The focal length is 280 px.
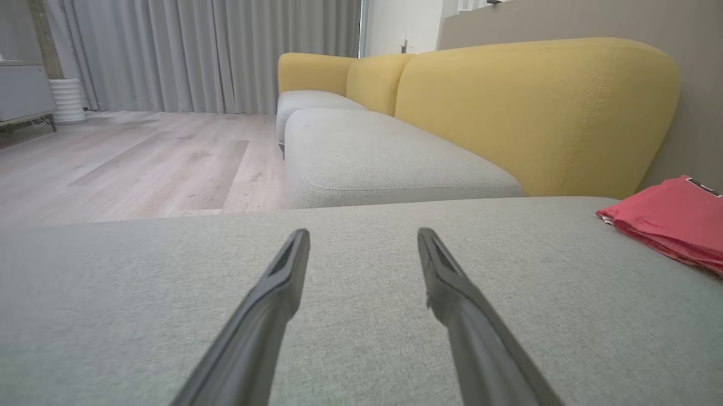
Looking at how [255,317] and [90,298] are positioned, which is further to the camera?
[90,298]

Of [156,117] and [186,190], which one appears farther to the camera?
[156,117]

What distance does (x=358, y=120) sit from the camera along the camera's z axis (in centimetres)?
106.6

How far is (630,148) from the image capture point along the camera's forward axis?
612mm

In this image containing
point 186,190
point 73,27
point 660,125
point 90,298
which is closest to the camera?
point 90,298

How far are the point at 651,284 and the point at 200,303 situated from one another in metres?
0.39

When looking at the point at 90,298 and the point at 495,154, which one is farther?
the point at 495,154

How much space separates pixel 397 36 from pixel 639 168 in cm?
201.3

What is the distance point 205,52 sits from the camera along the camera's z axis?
9.260 feet

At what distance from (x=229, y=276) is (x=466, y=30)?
1.67 meters

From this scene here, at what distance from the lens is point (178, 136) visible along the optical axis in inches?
80.52

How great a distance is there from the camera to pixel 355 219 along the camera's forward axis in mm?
330

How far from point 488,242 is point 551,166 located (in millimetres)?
501

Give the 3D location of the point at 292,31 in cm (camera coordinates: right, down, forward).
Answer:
(-74.8, -198.9, 294.8)

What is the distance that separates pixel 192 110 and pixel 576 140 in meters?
3.52

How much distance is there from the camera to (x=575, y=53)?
602mm

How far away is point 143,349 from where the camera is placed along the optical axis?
159mm

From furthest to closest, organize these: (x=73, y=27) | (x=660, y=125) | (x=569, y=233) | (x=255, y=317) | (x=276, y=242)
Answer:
(x=73, y=27), (x=660, y=125), (x=569, y=233), (x=276, y=242), (x=255, y=317)

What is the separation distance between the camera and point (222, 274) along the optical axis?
0.732 feet

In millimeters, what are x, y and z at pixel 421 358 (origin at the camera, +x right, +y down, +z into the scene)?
(37, 88, 167)

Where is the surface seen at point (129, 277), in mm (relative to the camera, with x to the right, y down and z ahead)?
(-186, 50, 215)

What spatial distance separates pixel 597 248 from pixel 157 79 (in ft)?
12.34

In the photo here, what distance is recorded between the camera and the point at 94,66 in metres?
2.60
